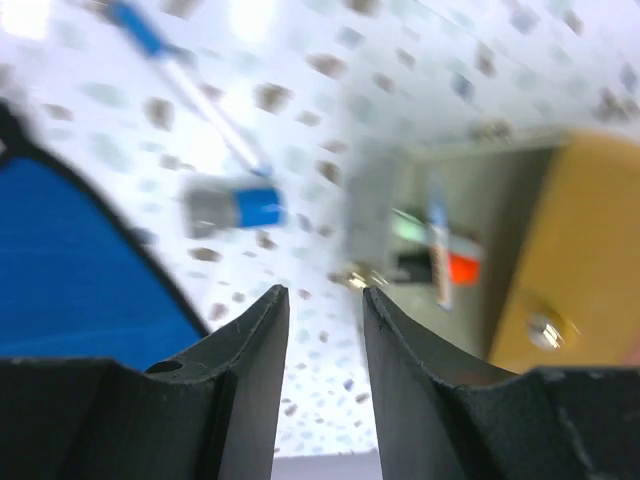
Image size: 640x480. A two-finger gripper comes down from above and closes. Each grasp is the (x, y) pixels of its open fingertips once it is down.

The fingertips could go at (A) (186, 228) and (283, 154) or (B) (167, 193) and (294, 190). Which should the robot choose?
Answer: B

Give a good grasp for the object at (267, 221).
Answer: [[233, 174], [234, 230]]

